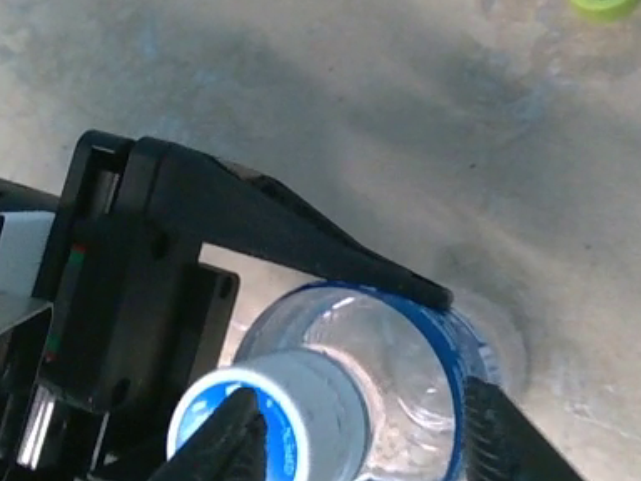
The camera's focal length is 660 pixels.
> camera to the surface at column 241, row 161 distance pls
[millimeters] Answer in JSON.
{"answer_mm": 332}
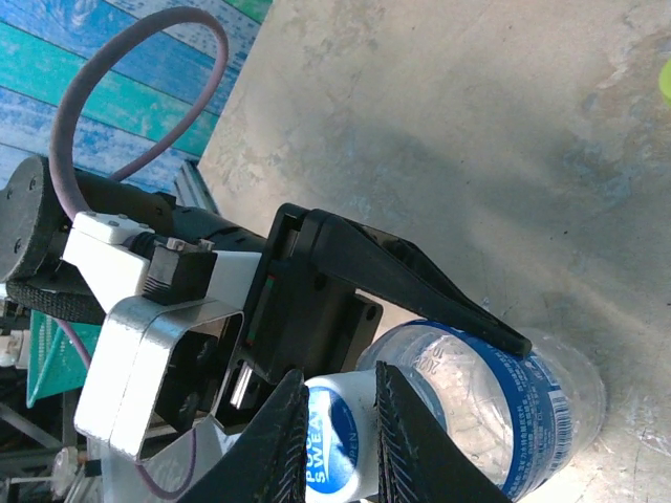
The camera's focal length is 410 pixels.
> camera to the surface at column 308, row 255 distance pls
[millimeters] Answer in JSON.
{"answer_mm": 157}
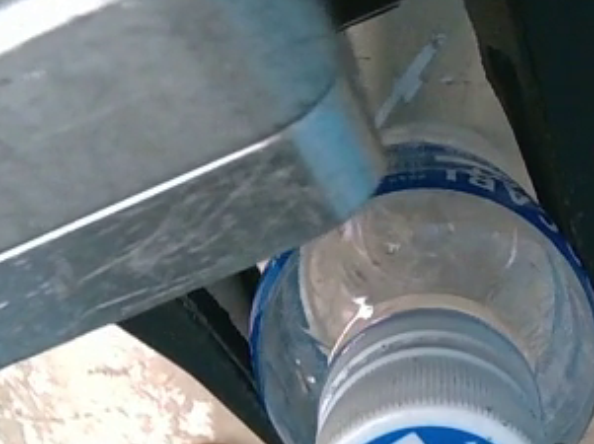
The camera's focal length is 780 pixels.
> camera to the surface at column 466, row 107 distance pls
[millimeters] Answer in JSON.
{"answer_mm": 245}
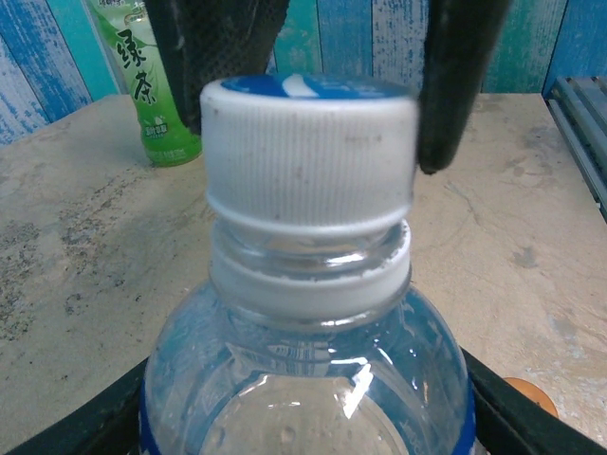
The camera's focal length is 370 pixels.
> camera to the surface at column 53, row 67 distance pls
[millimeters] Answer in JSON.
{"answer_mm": 595}
